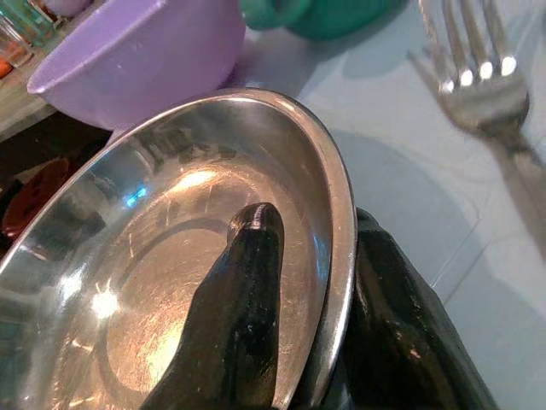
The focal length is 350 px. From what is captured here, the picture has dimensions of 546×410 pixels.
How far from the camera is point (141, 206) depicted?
7.00 inches

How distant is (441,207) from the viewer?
103 mm

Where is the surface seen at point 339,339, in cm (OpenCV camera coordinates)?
(1.2, 2.4, 6.1)

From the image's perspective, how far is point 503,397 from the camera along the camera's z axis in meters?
0.070

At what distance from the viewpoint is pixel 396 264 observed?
7.1cm

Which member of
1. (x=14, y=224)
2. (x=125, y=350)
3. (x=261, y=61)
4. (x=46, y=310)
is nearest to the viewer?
(x=125, y=350)

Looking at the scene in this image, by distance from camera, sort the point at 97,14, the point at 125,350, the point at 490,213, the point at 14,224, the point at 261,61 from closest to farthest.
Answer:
the point at 490,213 → the point at 125,350 → the point at 261,61 → the point at 97,14 → the point at 14,224

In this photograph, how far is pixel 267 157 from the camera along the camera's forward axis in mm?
137

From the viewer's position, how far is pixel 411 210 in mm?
107

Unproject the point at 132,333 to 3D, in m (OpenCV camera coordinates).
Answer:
(-0.057, 0.054, 0.139)

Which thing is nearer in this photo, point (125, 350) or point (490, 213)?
point (490, 213)

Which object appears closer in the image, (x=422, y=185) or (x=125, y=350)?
(x=422, y=185)

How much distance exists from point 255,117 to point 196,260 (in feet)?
0.205

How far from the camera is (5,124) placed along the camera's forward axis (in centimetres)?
52.1

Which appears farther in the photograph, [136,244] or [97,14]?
[97,14]

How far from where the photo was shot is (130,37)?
0.467 ft

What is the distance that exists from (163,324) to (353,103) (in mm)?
116

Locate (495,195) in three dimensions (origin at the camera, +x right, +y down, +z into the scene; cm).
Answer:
(6.2, -0.2, 9.6)

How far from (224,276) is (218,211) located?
0.280ft

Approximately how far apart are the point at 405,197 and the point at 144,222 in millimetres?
124

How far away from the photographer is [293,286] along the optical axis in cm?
11.1

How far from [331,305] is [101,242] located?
150 mm

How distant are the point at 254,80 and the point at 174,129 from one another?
5.8 centimetres
